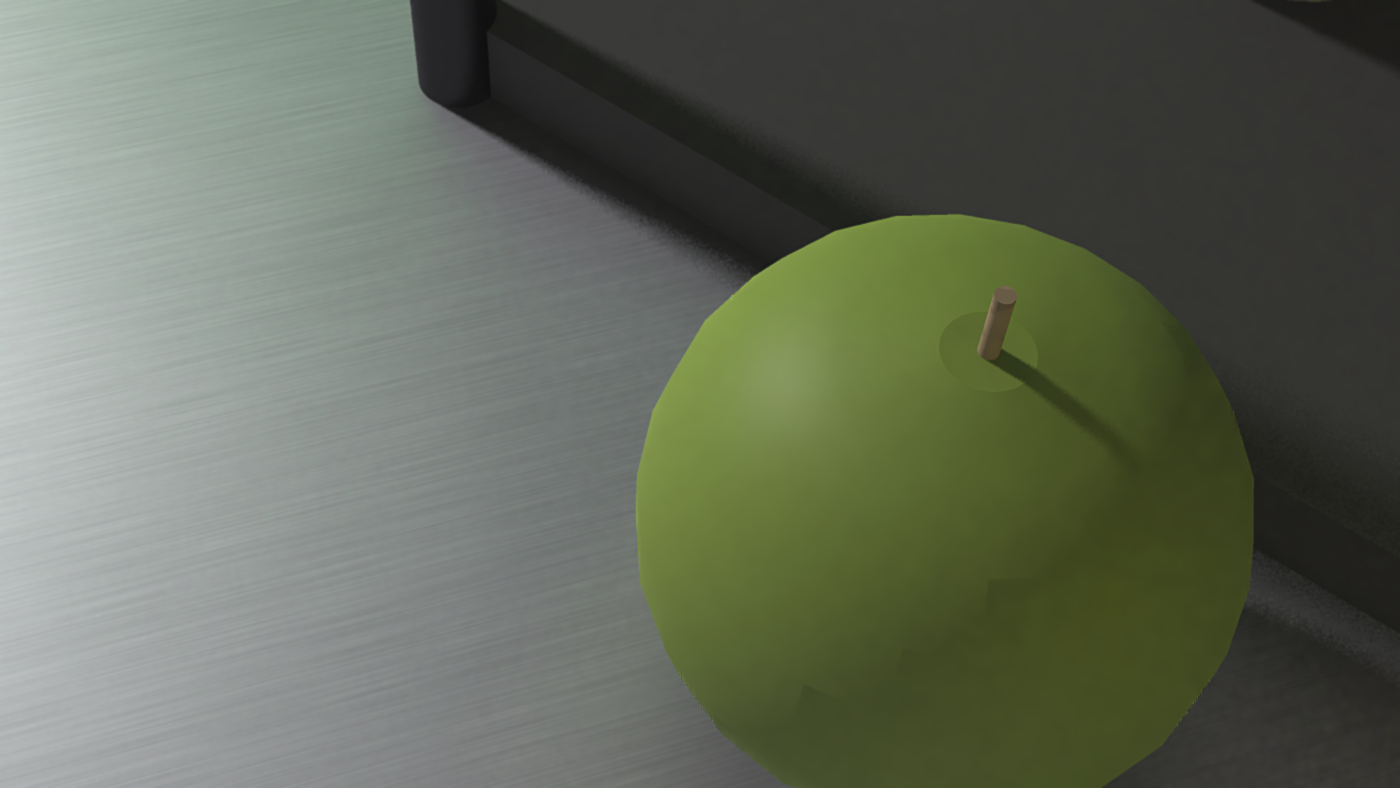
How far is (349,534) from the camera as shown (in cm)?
26.8

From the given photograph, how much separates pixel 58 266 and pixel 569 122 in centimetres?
8.7

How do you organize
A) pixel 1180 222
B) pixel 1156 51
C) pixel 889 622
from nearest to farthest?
1. pixel 889 622
2. pixel 1180 222
3. pixel 1156 51

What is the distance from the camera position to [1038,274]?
0.21 metres

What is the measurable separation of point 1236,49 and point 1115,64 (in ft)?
0.07

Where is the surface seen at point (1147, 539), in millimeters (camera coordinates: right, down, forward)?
(49, 16, 199)

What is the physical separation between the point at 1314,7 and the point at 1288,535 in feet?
0.35

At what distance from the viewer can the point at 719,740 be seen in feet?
0.83

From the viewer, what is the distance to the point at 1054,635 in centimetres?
19.6

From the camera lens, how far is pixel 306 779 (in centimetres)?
24.5

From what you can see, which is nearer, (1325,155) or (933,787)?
(933,787)

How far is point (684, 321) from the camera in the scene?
29.3 cm

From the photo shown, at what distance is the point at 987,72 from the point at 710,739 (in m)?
0.13

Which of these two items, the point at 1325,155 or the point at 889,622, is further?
the point at 1325,155

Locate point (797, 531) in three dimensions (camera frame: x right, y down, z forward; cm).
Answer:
(1.1, 1.5, 20.0)

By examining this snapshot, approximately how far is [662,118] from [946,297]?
102 millimetres

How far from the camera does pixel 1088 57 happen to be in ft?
1.02

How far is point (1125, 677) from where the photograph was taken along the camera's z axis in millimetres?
201

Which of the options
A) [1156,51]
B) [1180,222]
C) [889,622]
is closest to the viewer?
[889,622]

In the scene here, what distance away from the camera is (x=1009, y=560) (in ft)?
0.64

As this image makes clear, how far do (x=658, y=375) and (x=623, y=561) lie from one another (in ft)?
0.11

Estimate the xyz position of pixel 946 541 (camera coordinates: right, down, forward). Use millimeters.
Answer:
(26, 16, 195)

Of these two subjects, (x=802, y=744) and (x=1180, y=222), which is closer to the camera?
(x=802, y=744)
